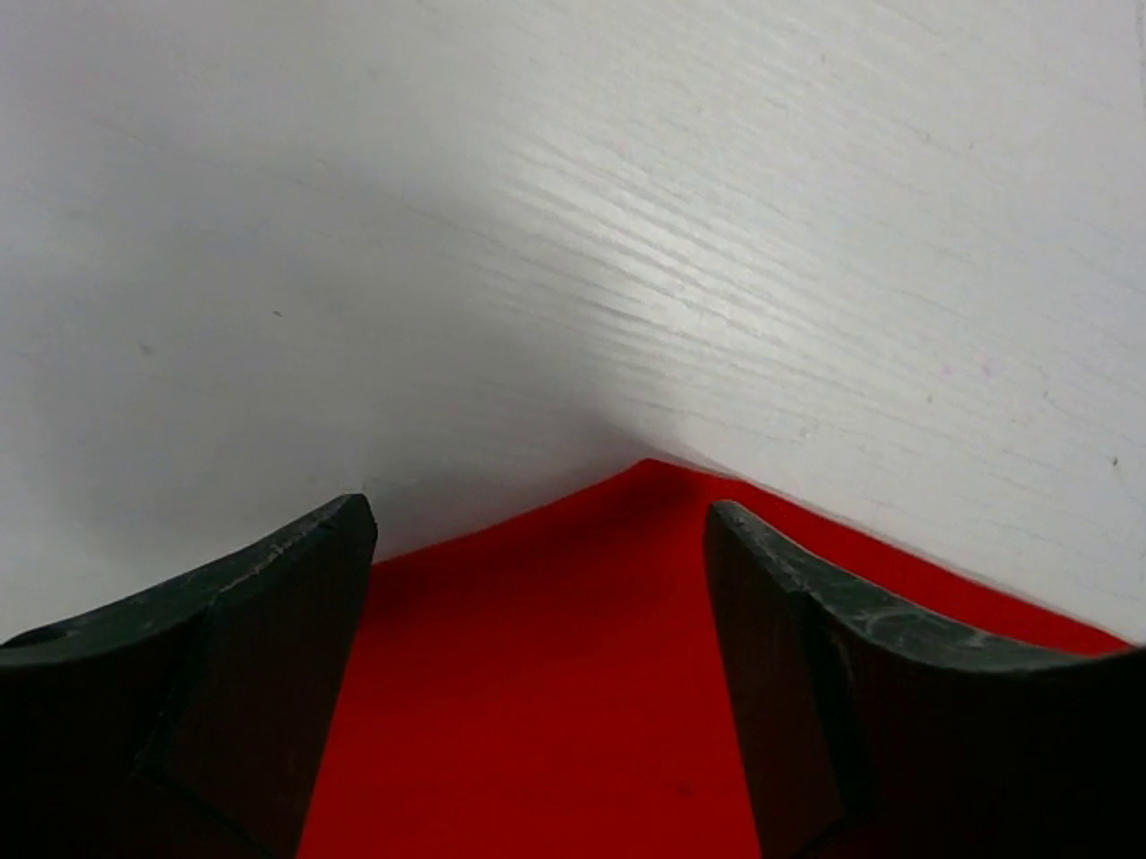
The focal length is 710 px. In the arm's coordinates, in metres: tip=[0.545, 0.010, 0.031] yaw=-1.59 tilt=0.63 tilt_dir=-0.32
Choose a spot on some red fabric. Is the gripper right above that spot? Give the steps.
Red fabric: at (534, 705)
Where the gripper would land: (526, 497)
Gap right in the picture ≈ 0.001 m
Gap up in the picture ≈ -0.059 m
Picture right, in the arm's axes = (cos(yaw), sin(yaw)) = (cos(-1.59), sin(-1.59)) = (-0.019, -1.000)
Picture up, in the arm's axes = (-sin(yaw), cos(yaw)) = (1.000, -0.019)
Move = gap right × picture right + gap up × picture up = 0.001 × (-0.019, -1.000) + (-0.059) × (1.000, -0.019) = (-0.059, 0.000) m
New position = tip + move = (0.545, 0.010) + (-0.059, 0.000) = (0.486, 0.010) m
Distance to move = √((-0.059)² + 0.000²) = 0.059 m
Lined up (within 0.02 m)? 0.059 ≥ 0.02, so no
